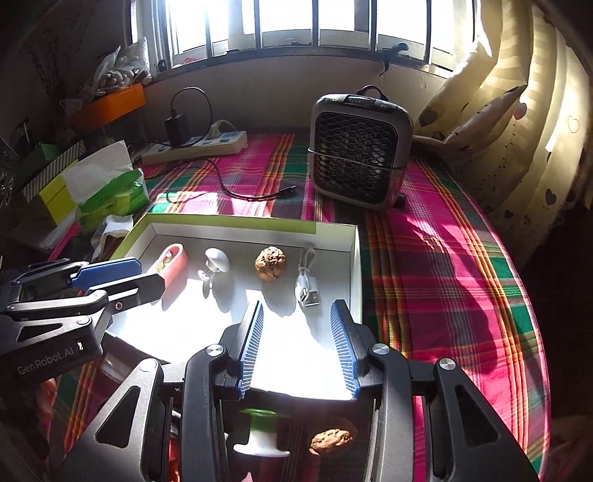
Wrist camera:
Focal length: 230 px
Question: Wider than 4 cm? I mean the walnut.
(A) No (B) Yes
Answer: A

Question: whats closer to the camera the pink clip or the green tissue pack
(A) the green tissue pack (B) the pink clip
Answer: B

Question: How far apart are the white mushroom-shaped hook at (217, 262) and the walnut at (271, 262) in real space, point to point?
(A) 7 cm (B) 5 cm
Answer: B

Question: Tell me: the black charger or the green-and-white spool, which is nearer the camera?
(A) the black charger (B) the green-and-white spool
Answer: B

